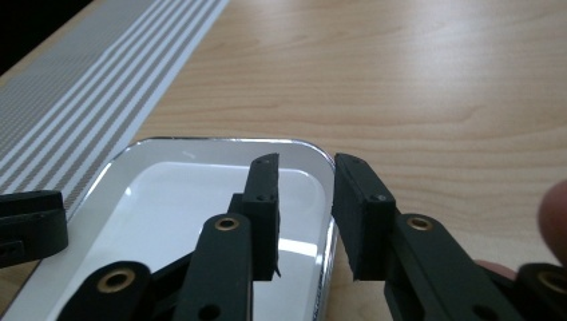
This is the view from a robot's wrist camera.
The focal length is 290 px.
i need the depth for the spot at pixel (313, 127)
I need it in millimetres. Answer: Looks like 202 millimetres.
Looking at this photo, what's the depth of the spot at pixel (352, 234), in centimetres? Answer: Depth: 7.9 centimetres.
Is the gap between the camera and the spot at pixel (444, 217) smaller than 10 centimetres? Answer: no
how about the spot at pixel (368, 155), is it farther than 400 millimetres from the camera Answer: no
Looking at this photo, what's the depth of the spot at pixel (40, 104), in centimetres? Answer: Somewhere near 33.9 centimetres.
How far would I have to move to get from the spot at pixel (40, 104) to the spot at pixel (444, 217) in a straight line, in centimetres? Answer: Looks like 42.5 centimetres.
